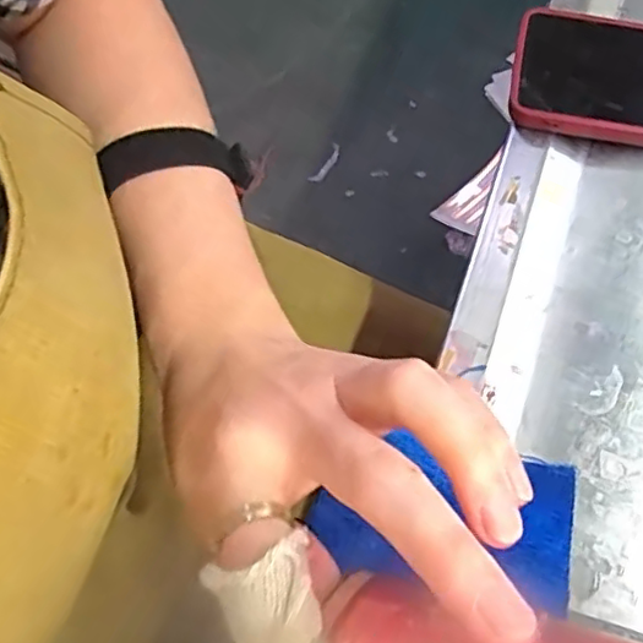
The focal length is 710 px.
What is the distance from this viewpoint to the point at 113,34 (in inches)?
13.61

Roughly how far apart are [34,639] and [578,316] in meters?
0.251

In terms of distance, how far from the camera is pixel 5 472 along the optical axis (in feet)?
0.620

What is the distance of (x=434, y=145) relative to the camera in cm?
124.3

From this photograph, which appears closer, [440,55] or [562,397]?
[562,397]

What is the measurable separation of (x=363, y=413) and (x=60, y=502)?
85 mm

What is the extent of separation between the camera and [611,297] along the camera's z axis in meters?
0.335

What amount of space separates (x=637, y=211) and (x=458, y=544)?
0.261 m

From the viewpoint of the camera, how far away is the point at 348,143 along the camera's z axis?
127.2cm

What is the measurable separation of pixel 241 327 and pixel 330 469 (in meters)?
0.103

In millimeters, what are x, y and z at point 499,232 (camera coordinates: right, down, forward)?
(96, -48, 355)

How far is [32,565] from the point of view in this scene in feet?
0.693

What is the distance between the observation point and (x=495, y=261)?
350 millimetres

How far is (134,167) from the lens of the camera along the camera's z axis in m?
0.317

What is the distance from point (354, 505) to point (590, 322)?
0.636ft

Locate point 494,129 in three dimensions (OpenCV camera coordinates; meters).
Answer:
(0.325, -0.354, 1.229)

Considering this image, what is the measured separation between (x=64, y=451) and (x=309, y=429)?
0.213ft

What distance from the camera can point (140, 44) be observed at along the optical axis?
0.351 metres

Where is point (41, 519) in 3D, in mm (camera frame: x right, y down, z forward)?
(-69, 51, 208)
